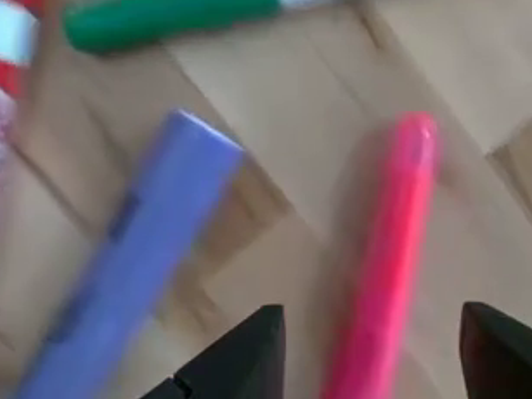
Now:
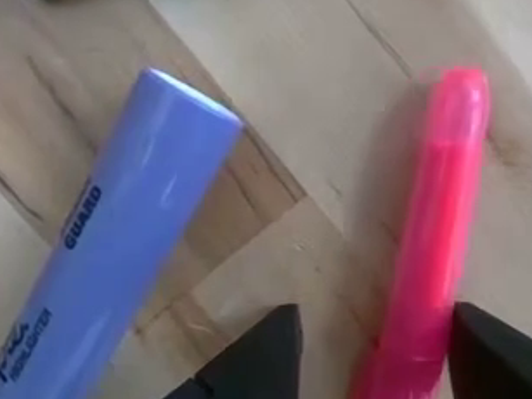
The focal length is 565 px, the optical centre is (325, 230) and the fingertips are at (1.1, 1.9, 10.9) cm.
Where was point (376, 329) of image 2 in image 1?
[347, 315]
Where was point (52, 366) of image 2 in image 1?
[93, 335]
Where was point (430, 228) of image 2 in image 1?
[392, 234]
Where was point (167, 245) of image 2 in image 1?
[186, 243]
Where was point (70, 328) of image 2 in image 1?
[104, 311]
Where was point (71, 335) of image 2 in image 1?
[105, 317]
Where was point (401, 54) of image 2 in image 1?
[367, 104]
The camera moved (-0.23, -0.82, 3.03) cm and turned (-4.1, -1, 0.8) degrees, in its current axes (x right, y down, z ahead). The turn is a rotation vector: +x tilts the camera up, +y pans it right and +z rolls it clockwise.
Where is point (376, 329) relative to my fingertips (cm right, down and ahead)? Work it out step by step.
Same point in image 1: (347, 315)
Lens distortion: small
Without the rotation = (347, 315) rotated by (4.1, 1, -0.8) degrees = (358, 274)
Parallax in y = 274 - 329 = -55 px
Pixels from centre = 274 - 230 = 44 px
Depth = (focal length * move down - pixels from centre * move ahead) / parallax = (565 * (-0.82) - 44 * 3.03) / (-55) = (-463.3 - 133.32) / (-55) = -596.62 / (-55) = 10.8 cm
Right of the camera = (x - centre x) * depth / focal length = (376 - 325) * 10.8 / 565 = 1.0 cm
Down from the camera = (y - centre y) * depth / focal length = (329 - 230) * 10.8 / 565 = 1.9 cm
From the fingertips = (right, down, depth) - fingertips = (1.0, 1.9, 10.8) - (1.1, 1.9, 10.9) = (-0.1, 0.0, -0.1) cm
Between the fingers? yes
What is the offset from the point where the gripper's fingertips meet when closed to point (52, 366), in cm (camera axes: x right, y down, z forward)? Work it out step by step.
Same point in image 1: (93, 335)
Lens distortion: small
Without the rotation = (93, 335) rotated by (4.1, 1, -0.8) degrees = (108, 296)
Parallax in y = 296 - 366 = -70 px
Pixels from centre = 296 - 230 = 66 px
Depth = (focal length * move down - pixels from centre * move ahead) / parallax = (565 * (-0.82) - 66 * 3.03) / (-70) = (-463.3 - 199.98) / (-70) = -663.28 / (-70) = 9.5 cm
Right of the camera = (x - centre x) * depth / focal length = (52 - 325) * 9.5 / 565 = -4.6 cm
Down from the camera = (y - centre y) * depth / focal length = (366 - 230) * 9.5 / 565 = 2.3 cm
From the fingertips = (right, down, depth) - fingertips = (-4.6, 2.3, 9.5) - (1.1, 1.9, 10.9) = (-5.7, 0.4, -1.4) cm
Between the fingers? no
